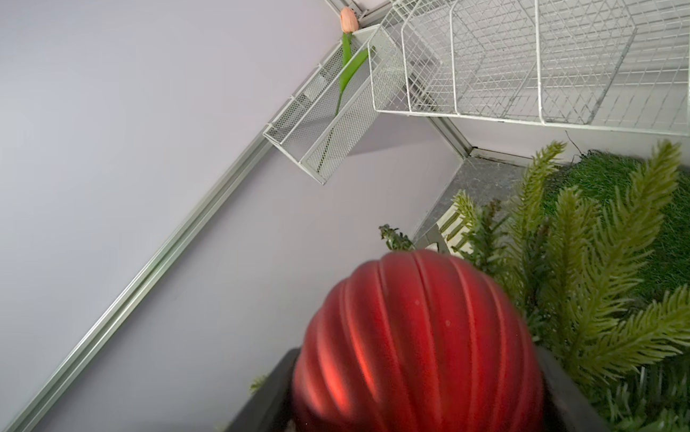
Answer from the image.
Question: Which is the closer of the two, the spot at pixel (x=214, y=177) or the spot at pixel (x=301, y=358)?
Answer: The spot at pixel (x=301, y=358) is the nearer one.

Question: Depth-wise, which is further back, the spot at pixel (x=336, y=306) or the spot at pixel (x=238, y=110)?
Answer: the spot at pixel (x=238, y=110)

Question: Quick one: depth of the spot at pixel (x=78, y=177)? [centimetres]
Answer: About 66.9 cm.

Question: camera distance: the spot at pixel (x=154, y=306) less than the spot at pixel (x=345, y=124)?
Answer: No.

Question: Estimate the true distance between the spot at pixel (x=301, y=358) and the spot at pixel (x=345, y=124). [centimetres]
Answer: Close to 56.4 cm.

